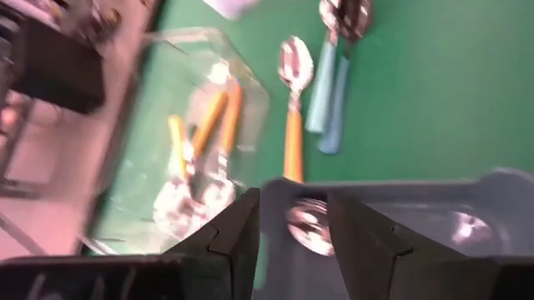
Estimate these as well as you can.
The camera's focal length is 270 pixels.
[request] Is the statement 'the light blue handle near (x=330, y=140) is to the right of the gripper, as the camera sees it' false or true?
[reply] true
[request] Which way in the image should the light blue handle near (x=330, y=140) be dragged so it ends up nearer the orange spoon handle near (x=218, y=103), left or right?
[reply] left
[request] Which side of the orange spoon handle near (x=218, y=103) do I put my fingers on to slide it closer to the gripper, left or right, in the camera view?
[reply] left
